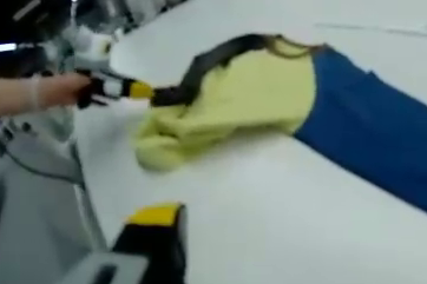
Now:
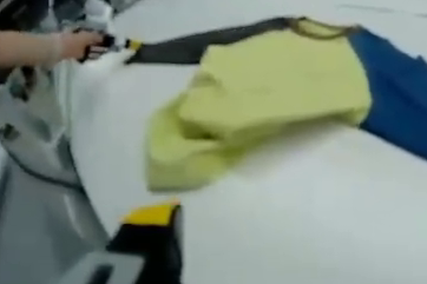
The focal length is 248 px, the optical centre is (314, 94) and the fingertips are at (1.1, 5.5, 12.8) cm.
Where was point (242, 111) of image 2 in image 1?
[202, 115]
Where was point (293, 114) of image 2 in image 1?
[242, 121]
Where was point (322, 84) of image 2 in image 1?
[274, 97]
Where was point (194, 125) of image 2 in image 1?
[163, 126]
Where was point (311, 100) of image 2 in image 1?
[257, 110]
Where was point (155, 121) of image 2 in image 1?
[140, 122]
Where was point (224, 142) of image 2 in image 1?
[180, 140]
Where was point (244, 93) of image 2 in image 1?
[211, 103]
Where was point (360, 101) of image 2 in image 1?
[299, 113]
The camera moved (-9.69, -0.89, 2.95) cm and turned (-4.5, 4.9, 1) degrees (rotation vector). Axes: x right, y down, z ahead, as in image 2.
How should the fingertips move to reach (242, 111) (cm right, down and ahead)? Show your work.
In image 1: (202, 115)
Lens distortion: too large to triangulate
Depth: about 24.8 cm
Right of the camera: about -7.4 cm
Down from the camera: about 1.7 cm
Offset = (right, down, depth) - fingertips = (-7.4, 1.7, 24.8) - (1.1, 5.5, 12.8) = (-8.5, -3.8, 12.0) cm
Between the fingers? no
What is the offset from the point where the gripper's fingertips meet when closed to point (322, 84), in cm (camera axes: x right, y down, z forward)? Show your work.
In image 1: (274, 97)
Lens distortion: small
Corrected for the turn = (274, 97) rotated by (4.5, -4.9, -1) degrees = (252, 78)
Disparity in x = 252 - 322 = -70 px
Pixels from centre = 252 - 314 = -62 px
Depth = (focal length * move right - pixels from centre * move ahead) / disparity = (248 * (-9.69) - (-62) * 2.95) / (-70) = (-2403.12 - (-182.9)) / (-70) = -2220.22 / (-70) = 31.7 cm
Right of the camera = (x - centre x) * depth / focal length = (322 - 314) * 31.7 / 248 = 1.0 cm
Down from the camera = (y - centre y) * depth / focal length = (84 - 94) * 31.7 / 248 = -1.3 cm
Offset = (right, down, depth) - fingertips = (1.0, -1.3, 31.7) - (1.1, 5.5, 12.8) = (-0.1, -6.8, 18.9) cm
Between the fingers? no
